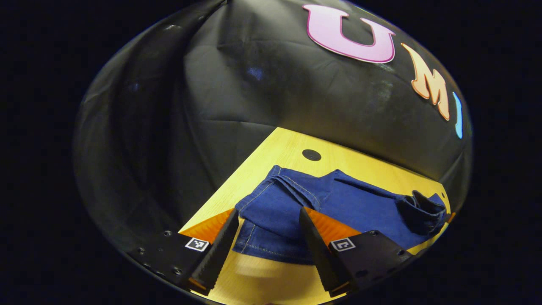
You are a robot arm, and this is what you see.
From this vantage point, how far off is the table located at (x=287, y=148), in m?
0.359
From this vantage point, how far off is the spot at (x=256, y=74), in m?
0.361
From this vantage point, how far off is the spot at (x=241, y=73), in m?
0.366
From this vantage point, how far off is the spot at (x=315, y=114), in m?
0.391
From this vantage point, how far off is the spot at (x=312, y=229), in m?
0.097
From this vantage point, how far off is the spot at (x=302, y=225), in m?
0.126
